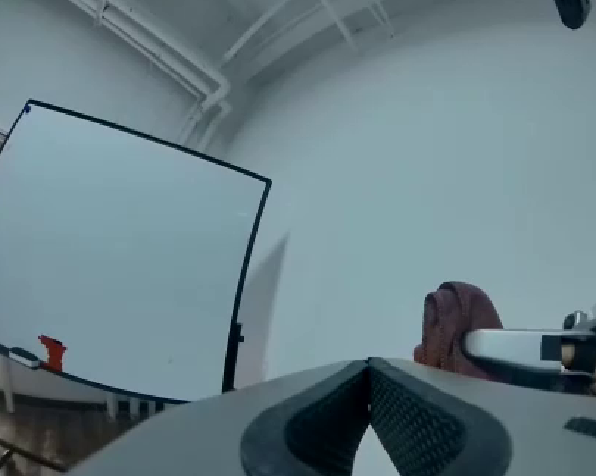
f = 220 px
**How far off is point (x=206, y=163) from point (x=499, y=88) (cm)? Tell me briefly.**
Roughly 123.7 cm in a straight line.

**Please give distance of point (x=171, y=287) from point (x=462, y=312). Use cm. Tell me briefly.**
Roughly 88.8 cm.

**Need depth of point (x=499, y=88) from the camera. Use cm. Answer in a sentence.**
I'd say 57.0 cm.

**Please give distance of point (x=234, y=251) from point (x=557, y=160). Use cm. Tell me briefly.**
About 118.0 cm apart.

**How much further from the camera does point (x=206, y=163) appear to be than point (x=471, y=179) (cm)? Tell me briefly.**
By about 32.8 cm.

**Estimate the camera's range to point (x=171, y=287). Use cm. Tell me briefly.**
Looks like 79.2 cm.

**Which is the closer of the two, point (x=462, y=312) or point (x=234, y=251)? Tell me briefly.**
Point (x=462, y=312), by the look of it.

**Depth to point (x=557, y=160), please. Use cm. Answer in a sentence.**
The depth is 36.9 cm.

